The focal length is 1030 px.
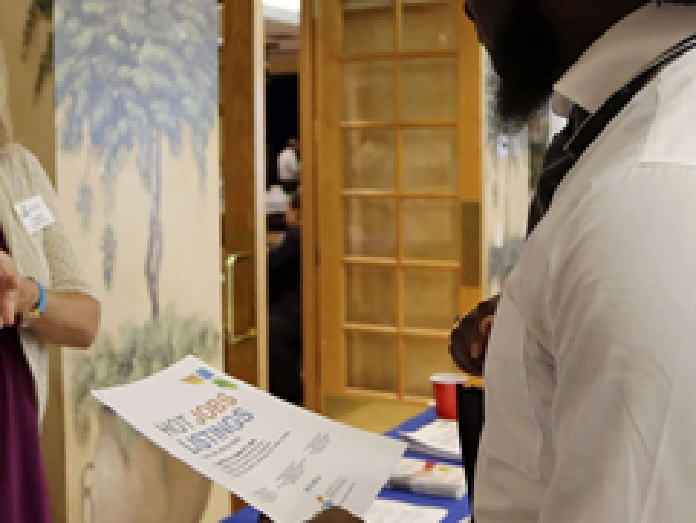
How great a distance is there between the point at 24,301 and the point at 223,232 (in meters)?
2.39

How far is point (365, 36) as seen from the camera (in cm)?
563

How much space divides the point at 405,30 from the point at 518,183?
40.1 inches

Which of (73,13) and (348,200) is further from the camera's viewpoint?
(348,200)

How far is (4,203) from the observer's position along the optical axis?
6.34ft

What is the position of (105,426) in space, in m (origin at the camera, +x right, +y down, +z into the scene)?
(-0.75, 0.51, 3.18)

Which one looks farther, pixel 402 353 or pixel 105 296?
pixel 402 353

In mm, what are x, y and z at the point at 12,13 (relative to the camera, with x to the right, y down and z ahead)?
(-953, -706, 2866)

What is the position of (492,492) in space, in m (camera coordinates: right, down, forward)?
(0.11, 0.18, 0.81)

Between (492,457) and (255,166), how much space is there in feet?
10.5

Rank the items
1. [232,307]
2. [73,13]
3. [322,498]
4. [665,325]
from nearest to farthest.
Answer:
[665,325] → [322,498] → [73,13] → [232,307]

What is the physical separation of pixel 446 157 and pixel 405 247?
20.9 inches

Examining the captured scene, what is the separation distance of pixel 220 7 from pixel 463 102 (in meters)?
1.78

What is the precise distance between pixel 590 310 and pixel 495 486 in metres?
0.23

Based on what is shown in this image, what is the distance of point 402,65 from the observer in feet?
18.2

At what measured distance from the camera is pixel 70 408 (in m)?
3.01

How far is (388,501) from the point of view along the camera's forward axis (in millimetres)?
2052

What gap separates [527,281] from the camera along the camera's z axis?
72 cm

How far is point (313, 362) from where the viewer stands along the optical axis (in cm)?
580

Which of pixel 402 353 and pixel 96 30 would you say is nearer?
pixel 96 30

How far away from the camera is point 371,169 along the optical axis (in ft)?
18.7

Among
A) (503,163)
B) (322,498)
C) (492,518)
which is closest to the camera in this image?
(492,518)

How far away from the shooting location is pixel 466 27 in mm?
5338
